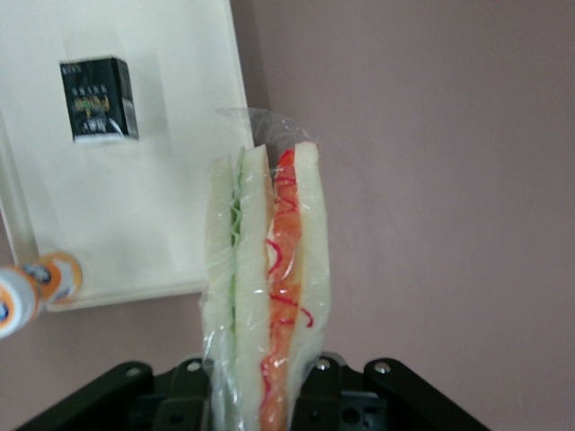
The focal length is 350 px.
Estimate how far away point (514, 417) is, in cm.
37.0
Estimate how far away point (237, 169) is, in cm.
14.6
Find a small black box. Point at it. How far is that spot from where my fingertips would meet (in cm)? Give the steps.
Where the fingertips would meet: pixel (269, 334), depth ≈ 15.5 cm
Small black box: pixel (99, 99), depth ≈ 31.0 cm
Ahead = object depth - fingertip depth = 31.0 - 15.5 = 15.5 cm
Right of the fingertips ≈ -16.4 cm
Down from the fingertips ≈ -15.9 cm
Total distance = sqrt(ahead^2 + right^2 + down^2) = sqrt(15.5^2 + (-16.4)^2 + (-15.9)^2) = 27.6 cm
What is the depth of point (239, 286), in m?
0.126
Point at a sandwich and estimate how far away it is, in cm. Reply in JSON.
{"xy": [265, 287], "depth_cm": 12.4}
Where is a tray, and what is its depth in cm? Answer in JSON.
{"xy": [162, 215], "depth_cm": 35.2}
